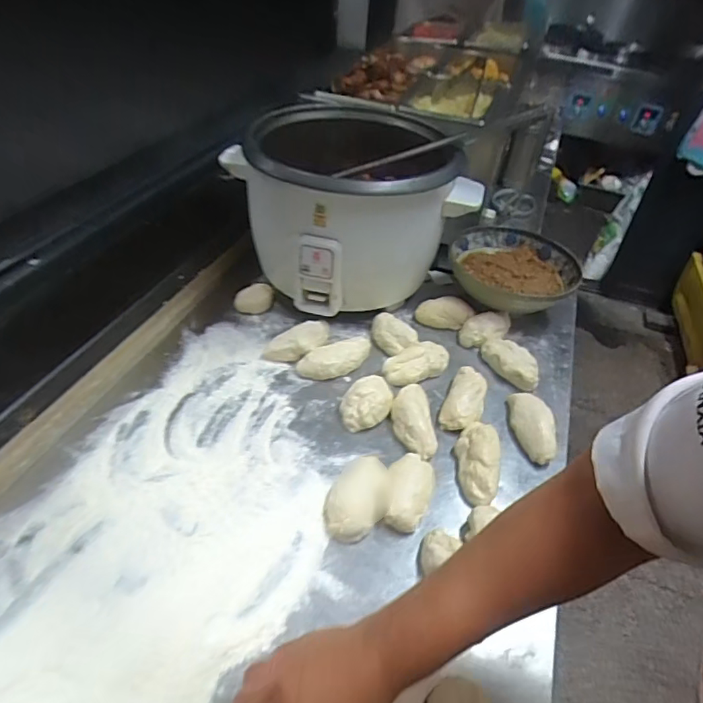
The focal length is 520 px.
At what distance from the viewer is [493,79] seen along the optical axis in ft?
3.864

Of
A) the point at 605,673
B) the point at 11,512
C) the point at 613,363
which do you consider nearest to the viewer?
the point at 11,512

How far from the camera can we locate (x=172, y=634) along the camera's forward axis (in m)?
0.471

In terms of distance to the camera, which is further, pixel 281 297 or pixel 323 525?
pixel 281 297

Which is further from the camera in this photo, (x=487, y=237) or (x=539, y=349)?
(x=487, y=237)

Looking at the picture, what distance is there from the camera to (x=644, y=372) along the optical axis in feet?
7.089

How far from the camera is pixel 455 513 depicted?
0.609m

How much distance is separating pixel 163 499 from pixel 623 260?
8.661ft

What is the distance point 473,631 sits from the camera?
0.363 m

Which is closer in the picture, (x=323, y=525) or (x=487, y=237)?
(x=323, y=525)

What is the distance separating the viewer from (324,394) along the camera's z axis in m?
0.737

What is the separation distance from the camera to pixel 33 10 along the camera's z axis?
66.7cm

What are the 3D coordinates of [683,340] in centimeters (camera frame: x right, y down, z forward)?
(139.9, -4.6, 222.6)

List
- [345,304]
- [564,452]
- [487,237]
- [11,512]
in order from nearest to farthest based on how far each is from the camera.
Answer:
[11,512]
[564,452]
[345,304]
[487,237]

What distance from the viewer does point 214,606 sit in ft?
1.630

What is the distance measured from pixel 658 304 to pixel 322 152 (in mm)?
2210

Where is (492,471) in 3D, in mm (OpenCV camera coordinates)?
(168, 143, 623)

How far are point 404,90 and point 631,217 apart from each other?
2002 mm

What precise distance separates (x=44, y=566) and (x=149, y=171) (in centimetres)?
66.2

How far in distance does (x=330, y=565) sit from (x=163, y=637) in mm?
169

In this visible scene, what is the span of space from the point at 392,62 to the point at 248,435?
0.755m

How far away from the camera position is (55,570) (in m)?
0.513

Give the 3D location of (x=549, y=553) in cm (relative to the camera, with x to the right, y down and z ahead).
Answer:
(13.8, 14.1, 36.3)
